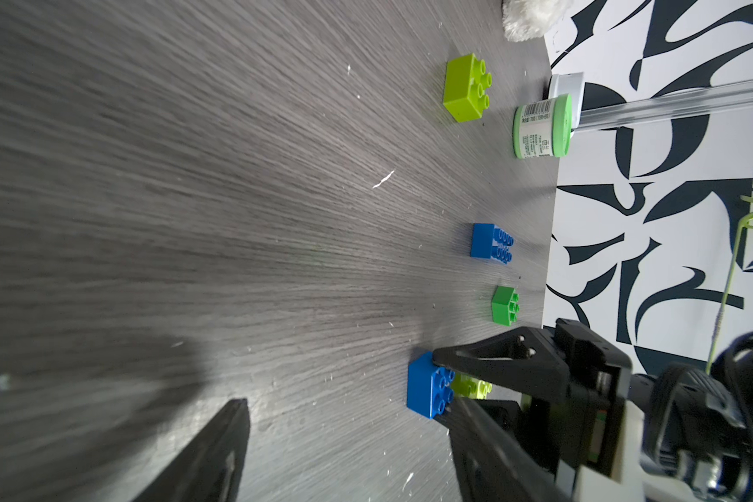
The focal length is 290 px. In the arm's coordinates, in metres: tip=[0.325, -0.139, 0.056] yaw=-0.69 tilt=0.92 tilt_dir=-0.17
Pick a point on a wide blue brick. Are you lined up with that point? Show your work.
Wide blue brick: at (490, 242)
Going straight down, the gripper lands at: (271, 375)
Error right in the picture ≈ 0.227 m
Error up in the picture ≈ 0.046 m
Picture right, in the arm's axes = (cos(yaw), sin(yaw)) = (cos(-0.69), sin(-0.69)) = (0.771, -0.637)
Picture up, in the arm's axes = (-sin(yaw), cos(yaw)) = (0.637, 0.771)
Move = error right × picture right + error up × picture up = 0.227 × (0.771, -0.637) + 0.046 × (0.637, 0.771) = (0.204, -0.109) m
New position = tip + move = (0.325, -0.139) + (0.204, -0.109) = (0.529, -0.248) m
Length of the move = √(0.204² + (-0.109)²) = 0.231 m
Lined up (within 0.02 m)? 0.231 ≥ 0.02, so no
